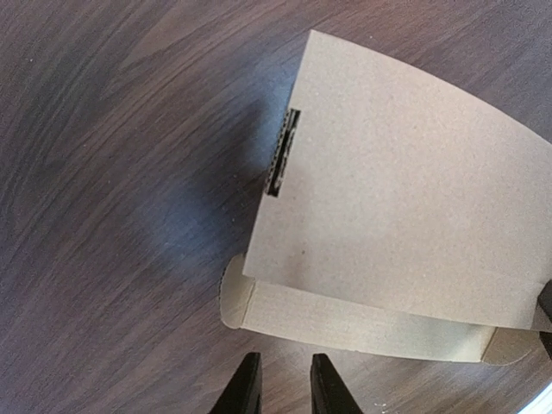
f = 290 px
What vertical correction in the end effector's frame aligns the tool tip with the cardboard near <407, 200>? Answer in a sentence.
The gripper's vertical error to the cardboard near <407, 200>, expressed in its own frame, is 55 mm up.
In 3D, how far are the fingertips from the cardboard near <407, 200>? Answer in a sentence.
From the end effector fingertips to the cardboard near <407, 200> it is 70 mm.
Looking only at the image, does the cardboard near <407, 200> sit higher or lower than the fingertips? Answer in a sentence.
In the image, the cardboard near <407, 200> appears higher than the fingertips.
